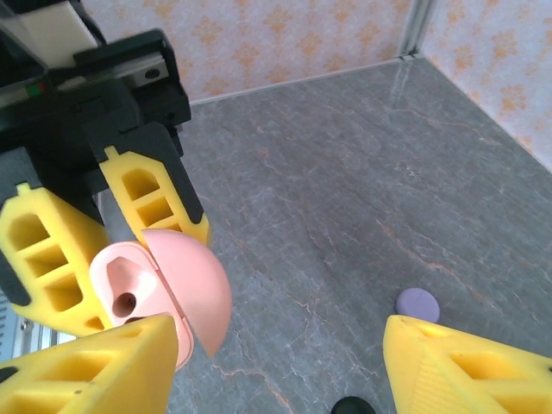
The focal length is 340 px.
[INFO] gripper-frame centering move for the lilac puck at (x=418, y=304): 0.166 metres to the right, 0.210 metres down
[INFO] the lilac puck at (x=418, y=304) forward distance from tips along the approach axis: 0.239 metres
